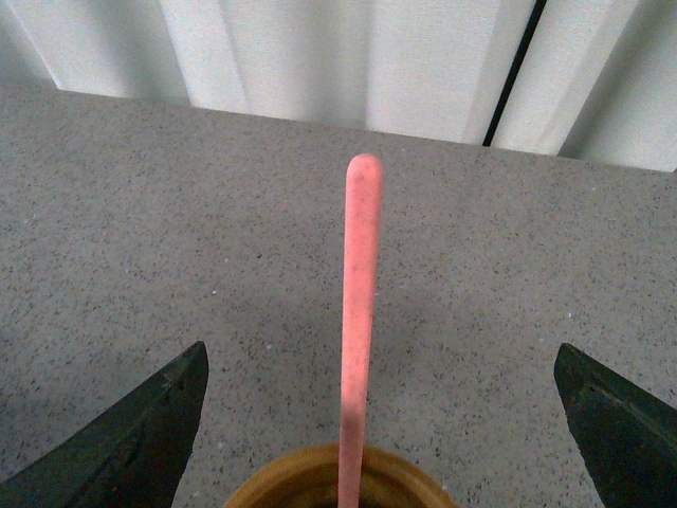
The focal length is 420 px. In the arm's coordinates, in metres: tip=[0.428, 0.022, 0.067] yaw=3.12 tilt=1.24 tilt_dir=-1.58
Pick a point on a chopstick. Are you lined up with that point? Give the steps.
Chopstick: pixel (359, 318)
Going straight down, the gripper lands at: (372, 353)
Offset right in the image ≈ -0.003 m
Offset up in the image ≈ 0.001 m
Image right, in the arm's axes = (cos(yaw), sin(yaw)) = (cos(3.12), sin(3.12)) = (-1.000, 0.022)
Image up, in the arm's axes = (-sin(yaw), cos(yaw)) = (-0.022, -1.000)
Move = offset right * image right + offset up * image up = -0.003 * (-1.000, 0.022) + 0.001 * (-0.022, -1.000) = (0.003, -0.001) m
Goal = tip + move = (0.428, 0.022) + (0.003, -0.001) = (0.431, 0.021) m
Length of the move = sqrt(0.003^2 + (-0.001)^2) = 0.003 m
Lined up (within 0.02 m)? 0.003 < 0.02, so yes
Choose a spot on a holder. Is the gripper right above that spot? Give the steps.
Holder: pixel (278, 482)
Going straight down, the gripper lands at: (372, 353)
Offset right in the image ≈ -0.025 m
Offset up in the image ≈ -0.020 m
Image right, in the arm's axes = (cos(yaw), sin(yaw)) = (cos(3.12), sin(3.12)) = (-1.000, 0.022)
Image up, in the arm's axes = (-sin(yaw), cos(yaw)) = (-0.022, -1.000)
Move = offset right * image right + offset up * image up = -0.025 * (-1.000, 0.022) + (-0.020) * (-0.022, -1.000) = (0.025, 0.019) m
Goal = tip + move = (0.428, 0.022) + (0.025, 0.019) = (0.453, 0.041) m
Length of the move = sqrt(0.025^2 + 0.019^2) = 0.031 m
Lined up (within 0.02 m)? 0.031 >= 0.02, so no
